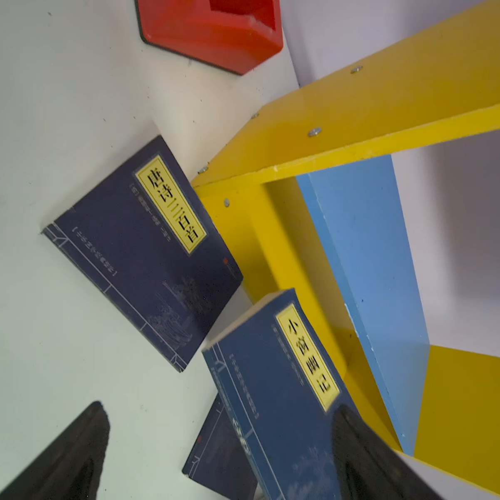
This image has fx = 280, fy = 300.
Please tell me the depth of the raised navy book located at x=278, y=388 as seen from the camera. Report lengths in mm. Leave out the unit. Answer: 216
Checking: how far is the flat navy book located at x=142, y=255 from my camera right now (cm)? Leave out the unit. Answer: 27.2
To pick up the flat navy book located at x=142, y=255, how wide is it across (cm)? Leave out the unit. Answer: 13.6
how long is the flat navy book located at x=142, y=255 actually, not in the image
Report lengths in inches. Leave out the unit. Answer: 7.5
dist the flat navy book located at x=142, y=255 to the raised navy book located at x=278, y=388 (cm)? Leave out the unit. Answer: 16.3
